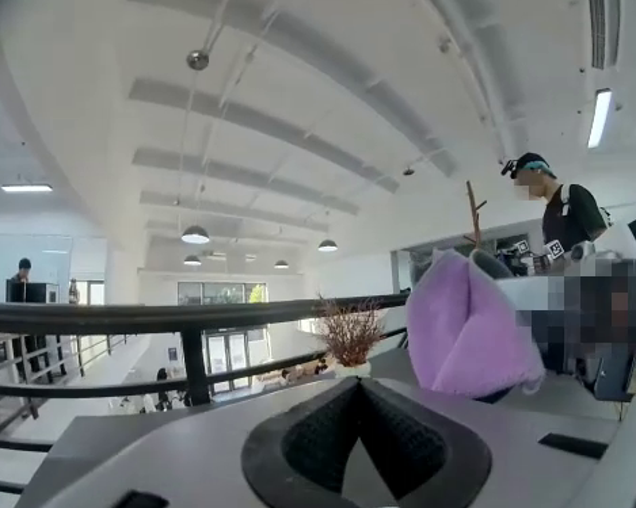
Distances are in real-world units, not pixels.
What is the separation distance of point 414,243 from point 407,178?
1634 millimetres

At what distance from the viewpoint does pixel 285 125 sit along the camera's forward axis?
10.849ft

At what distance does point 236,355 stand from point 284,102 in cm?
813.5

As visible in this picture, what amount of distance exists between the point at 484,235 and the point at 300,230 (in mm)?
5628

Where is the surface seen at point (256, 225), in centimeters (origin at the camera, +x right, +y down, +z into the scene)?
(-201.8, -94.9, 683.2)

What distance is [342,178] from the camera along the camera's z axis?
4777 millimetres

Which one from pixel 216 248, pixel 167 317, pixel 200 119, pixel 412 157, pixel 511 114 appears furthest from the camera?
pixel 216 248

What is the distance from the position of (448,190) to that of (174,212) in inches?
274.94

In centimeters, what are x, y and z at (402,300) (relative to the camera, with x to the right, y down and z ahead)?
(53.4, 29.3, 121.2)

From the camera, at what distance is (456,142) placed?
3.085m

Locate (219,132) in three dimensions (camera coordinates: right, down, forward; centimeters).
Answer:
(-175.5, -211.1, 326.4)

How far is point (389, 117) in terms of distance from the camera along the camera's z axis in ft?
8.949

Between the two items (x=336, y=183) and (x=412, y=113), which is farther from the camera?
(x=336, y=183)

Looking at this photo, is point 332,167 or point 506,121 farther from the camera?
point 332,167

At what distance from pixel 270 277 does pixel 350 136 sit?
5.575 metres

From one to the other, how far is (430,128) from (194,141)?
4137 mm

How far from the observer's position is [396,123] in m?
2.836

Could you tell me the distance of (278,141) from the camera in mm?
3504

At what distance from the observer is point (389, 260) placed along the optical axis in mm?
5300

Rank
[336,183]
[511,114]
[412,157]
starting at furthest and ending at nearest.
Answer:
[336,183], [412,157], [511,114]

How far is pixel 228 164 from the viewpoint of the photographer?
14.006 feet

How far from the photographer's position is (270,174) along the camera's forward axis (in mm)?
4715

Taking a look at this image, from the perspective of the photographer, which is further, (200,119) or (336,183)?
(336,183)
